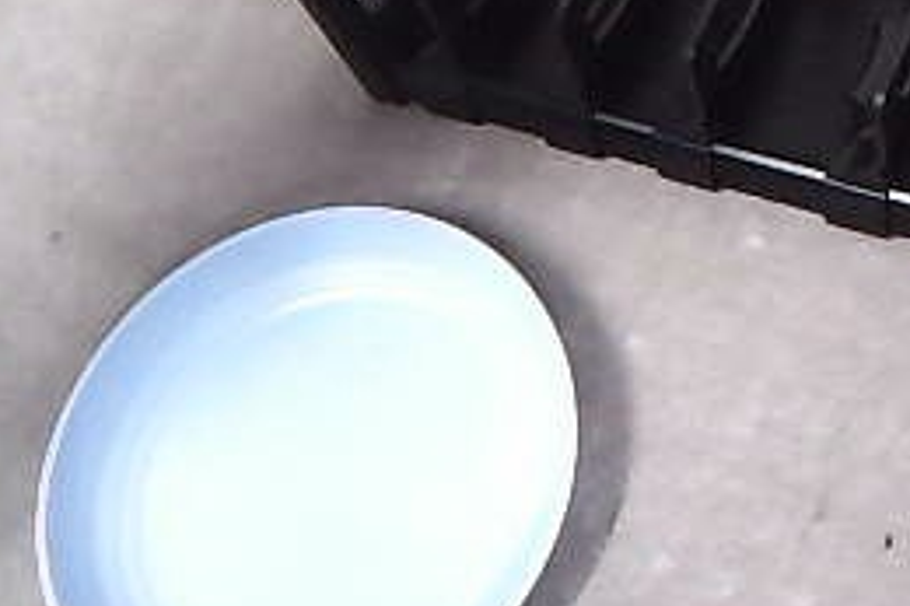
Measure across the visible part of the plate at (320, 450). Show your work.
True size: about 18.9 cm
Edge pixels: (42, 477), (570, 466)
Apparent size = sqrt((570 - 42)^2 + (477 - 466)^2) = 528 px
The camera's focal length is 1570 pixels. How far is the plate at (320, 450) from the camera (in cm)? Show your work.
Depth = focal length * true size / apparent size = 1570 * 18.9 / 528 = 56.2 cm
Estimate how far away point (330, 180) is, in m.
0.619
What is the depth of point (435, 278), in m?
0.574
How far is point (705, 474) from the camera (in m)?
0.533
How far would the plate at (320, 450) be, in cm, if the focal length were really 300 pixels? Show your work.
Depth = focal length * true size / apparent size = 300 * 18.9 / 528 = 10.7 cm
